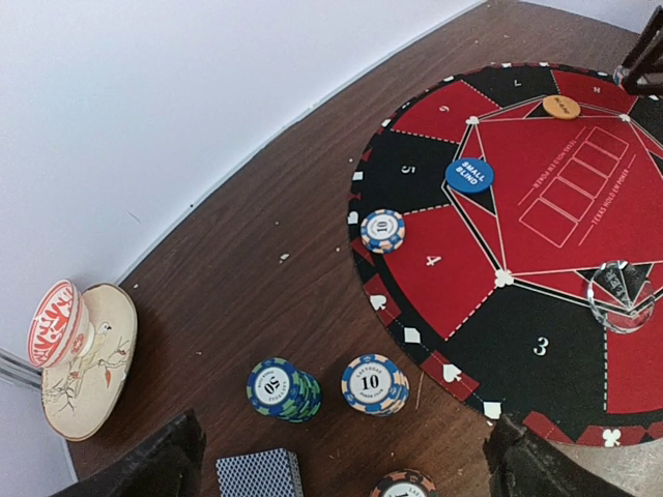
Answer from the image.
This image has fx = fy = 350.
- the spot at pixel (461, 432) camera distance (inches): 8
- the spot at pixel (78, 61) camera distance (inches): 10
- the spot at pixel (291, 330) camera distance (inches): 12
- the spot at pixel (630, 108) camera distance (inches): 12
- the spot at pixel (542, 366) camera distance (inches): 8
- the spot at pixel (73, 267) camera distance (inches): 15
